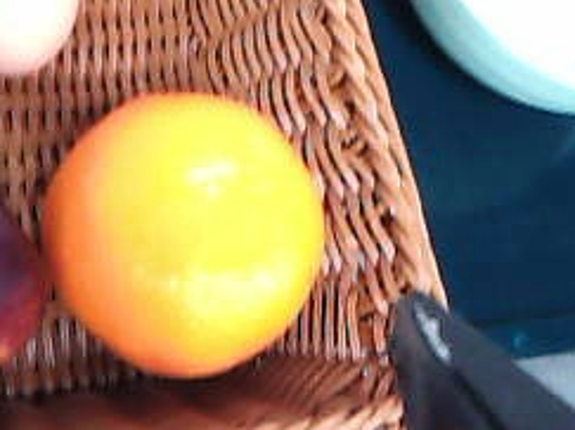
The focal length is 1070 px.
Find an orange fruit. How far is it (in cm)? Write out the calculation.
Pixel: (183, 209)
Opposite edges: (100, 120), (268, 343)
Apparent size = √((268 − 100)² + (343 − 120)²) = 279 px
Physical size ≈ 7.4 cm
Depth = focal length × physical size / apparent size = 1070 × 7.4 / 279 = 28.4 cm
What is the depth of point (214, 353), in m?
0.275
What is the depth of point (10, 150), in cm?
33.1
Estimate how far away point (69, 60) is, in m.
0.351
